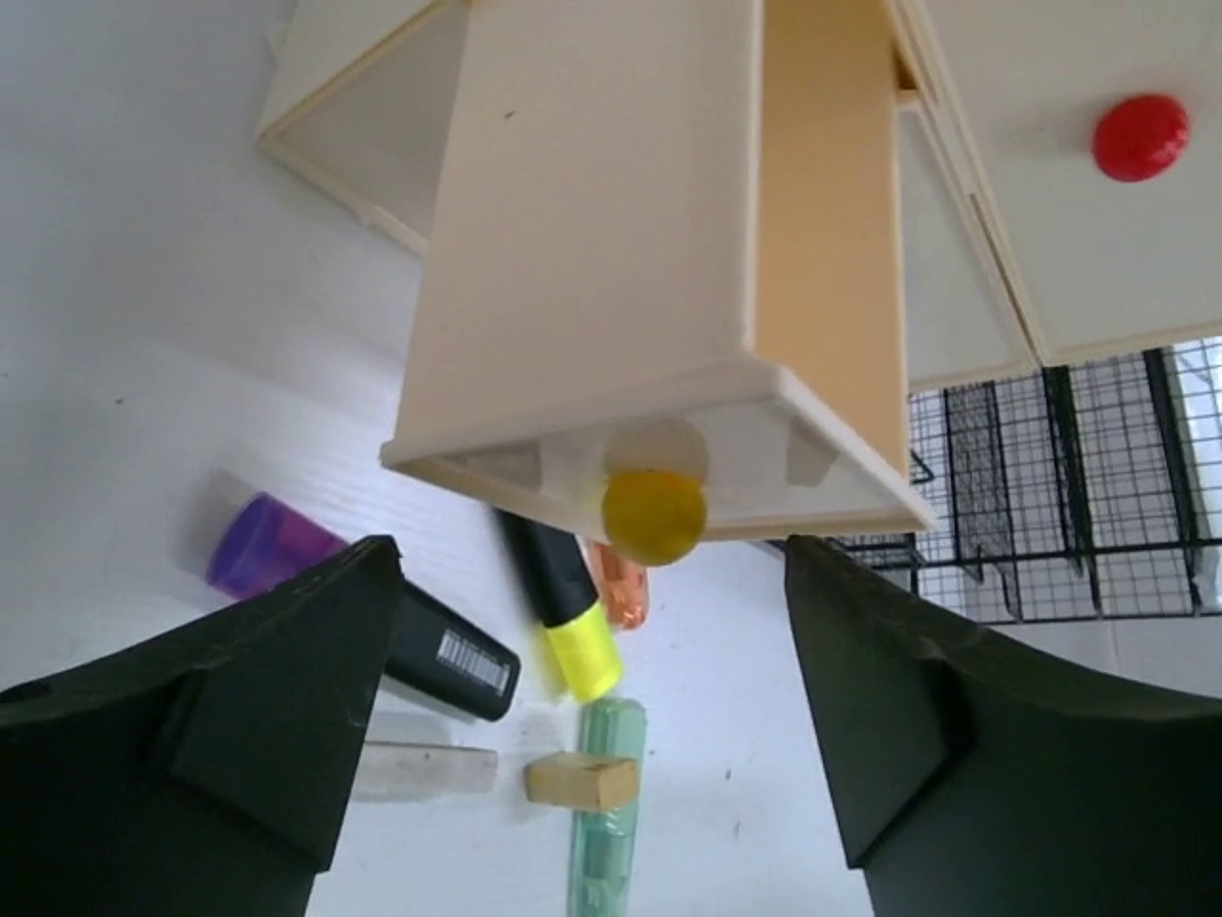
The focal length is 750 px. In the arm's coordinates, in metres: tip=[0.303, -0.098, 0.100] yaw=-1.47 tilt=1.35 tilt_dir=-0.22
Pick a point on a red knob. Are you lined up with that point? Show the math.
Red knob: at (1142, 132)
Going straight down, the gripper lands at: (586, 550)
Offset right in the image ≈ 0.071 m
Offset up in the image ≈ 0.095 m
Image right, in the arm's axes = (cos(yaw), sin(yaw)) = (cos(-1.47), sin(-1.47)) = (0.101, -0.995)
Image up, in the arm's axes = (-sin(yaw), cos(yaw)) = (0.995, 0.101)
Move = offset right · image right + offset up · image up = 0.071 · (0.101, -0.995) + 0.095 · (0.995, 0.101) = (0.102, -0.061) m
Goal = tip + move = (0.303, -0.098) + (0.102, -0.061) = (0.405, -0.159) m
Length of the move = √(0.102² + (-0.061)²) = 0.119 m
Lined up (within 0.02 m)? 0.119 ≥ 0.02, so no
